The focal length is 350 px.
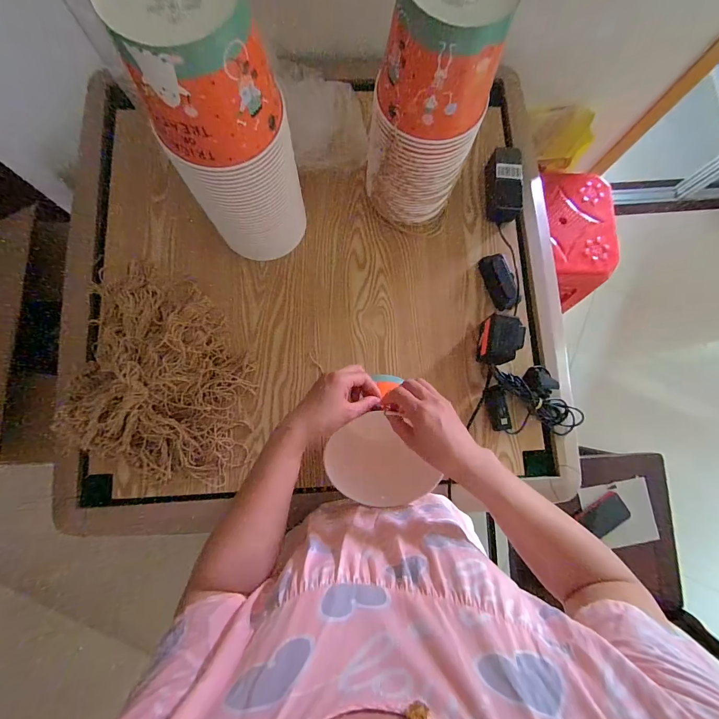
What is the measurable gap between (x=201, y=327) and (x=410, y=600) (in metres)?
0.518

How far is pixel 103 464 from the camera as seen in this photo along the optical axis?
1.914ft

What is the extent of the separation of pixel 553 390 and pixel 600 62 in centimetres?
118.6

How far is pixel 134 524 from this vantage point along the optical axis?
0.675m

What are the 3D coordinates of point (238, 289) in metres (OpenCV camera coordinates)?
(-0.228, -0.131, 0.650)

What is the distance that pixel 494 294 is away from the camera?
0.663 m

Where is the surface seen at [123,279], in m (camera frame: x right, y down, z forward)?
(-0.429, -0.144, 0.629)

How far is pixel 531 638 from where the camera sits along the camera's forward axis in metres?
0.258

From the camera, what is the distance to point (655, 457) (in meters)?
0.988

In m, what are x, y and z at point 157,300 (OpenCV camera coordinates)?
(-0.360, -0.105, 0.619)

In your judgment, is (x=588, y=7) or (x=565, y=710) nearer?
(x=565, y=710)

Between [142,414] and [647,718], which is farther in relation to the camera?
[142,414]

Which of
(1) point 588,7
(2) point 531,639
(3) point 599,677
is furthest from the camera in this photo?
(1) point 588,7

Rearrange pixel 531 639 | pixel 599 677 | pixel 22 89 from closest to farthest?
1. pixel 599 677
2. pixel 531 639
3. pixel 22 89

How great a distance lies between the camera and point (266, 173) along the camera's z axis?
0.539 metres

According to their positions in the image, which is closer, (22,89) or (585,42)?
(22,89)

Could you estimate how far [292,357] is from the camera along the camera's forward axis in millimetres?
632

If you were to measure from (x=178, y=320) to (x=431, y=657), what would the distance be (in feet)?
1.876

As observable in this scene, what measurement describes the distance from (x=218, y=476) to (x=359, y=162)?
64.7cm

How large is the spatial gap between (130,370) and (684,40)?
152.4 centimetres

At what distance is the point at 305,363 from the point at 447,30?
48.2cm

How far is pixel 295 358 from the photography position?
2.072 feet

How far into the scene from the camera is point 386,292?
2.184 feet
